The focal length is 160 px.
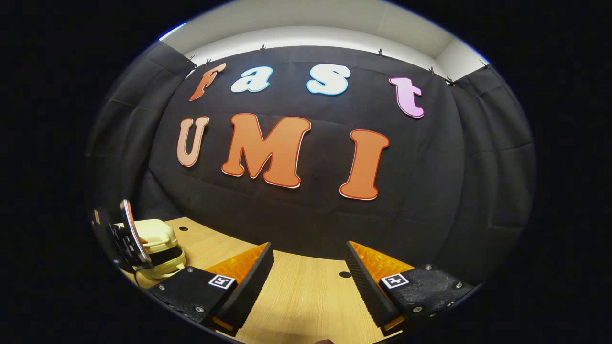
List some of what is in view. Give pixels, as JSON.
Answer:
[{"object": "bare table", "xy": [306, 296]}]

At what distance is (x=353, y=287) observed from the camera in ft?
1.345

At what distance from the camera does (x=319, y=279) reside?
463 mm

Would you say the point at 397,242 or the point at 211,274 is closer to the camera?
the point at 211,274

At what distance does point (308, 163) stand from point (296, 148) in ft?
0.258

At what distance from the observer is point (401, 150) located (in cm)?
53.5

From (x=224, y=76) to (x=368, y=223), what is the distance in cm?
116.6

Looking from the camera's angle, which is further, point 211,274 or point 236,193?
point 236,193

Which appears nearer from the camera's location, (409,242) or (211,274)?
(211,274)

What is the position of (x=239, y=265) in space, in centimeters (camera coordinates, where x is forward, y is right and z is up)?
(9.3, -5.3, -7.9)

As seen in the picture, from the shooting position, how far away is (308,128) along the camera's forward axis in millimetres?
567

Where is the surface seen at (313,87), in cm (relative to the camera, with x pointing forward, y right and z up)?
(56.3, 2.6, 43.7)

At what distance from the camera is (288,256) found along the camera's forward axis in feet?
2.017

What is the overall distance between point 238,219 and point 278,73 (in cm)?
82.0

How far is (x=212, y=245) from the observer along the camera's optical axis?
0.545 metres

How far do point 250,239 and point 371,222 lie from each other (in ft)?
1.846

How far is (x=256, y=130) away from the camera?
58.6 cm

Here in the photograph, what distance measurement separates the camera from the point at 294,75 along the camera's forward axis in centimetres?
57.2
